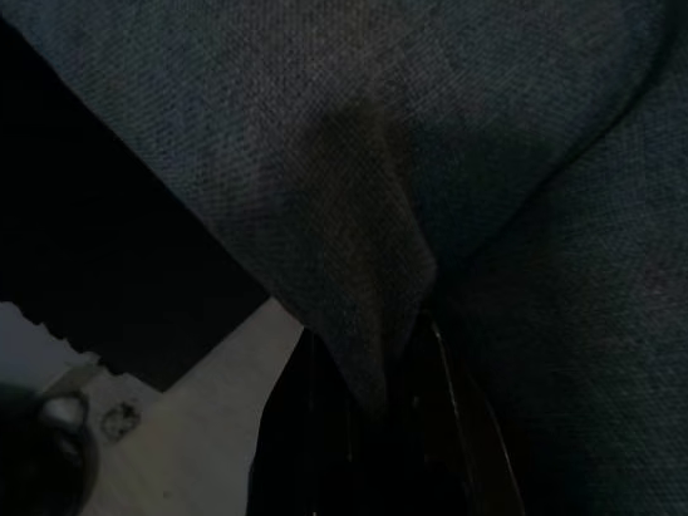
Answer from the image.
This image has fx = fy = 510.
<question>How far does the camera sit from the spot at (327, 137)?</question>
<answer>2.6 inches.</answer>
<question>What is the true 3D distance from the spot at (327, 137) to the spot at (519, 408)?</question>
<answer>2.3 inches.</answer>
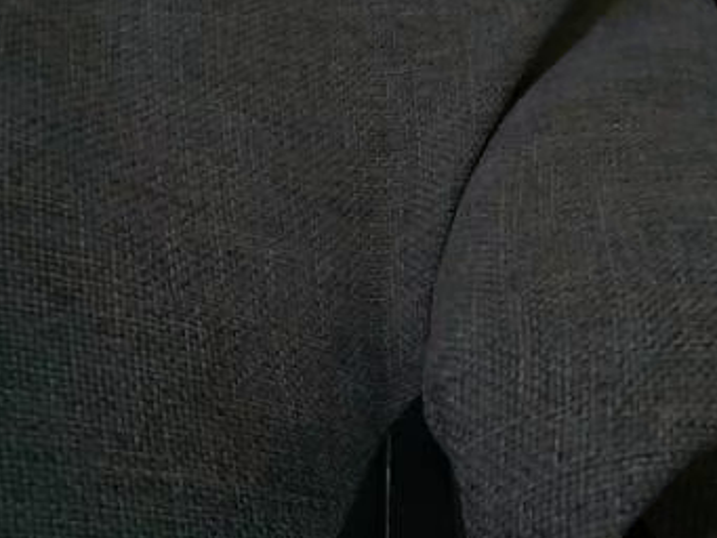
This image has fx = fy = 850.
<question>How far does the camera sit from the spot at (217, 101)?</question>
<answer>4.6 inches.</answer>
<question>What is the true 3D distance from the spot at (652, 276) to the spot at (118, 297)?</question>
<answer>2.3 inches.</answer>
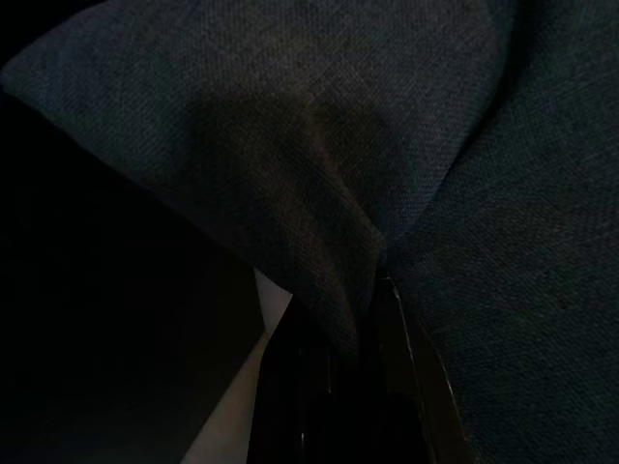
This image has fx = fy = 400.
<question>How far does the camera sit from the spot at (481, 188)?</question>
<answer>3.6 inches.</answer>
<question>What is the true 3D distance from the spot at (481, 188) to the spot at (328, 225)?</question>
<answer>1.6 inches.</answer>
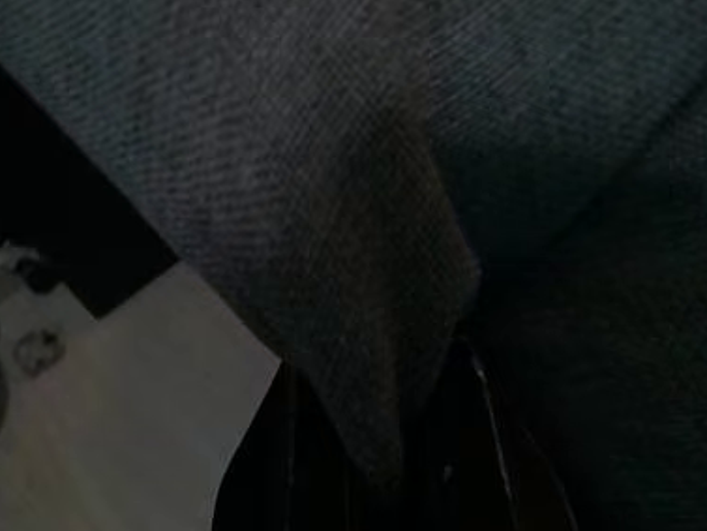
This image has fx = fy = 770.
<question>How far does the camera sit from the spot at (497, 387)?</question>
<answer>3.1 inches.</answer>
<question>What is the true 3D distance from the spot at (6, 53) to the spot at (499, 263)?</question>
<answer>2.2 inches.</answer>
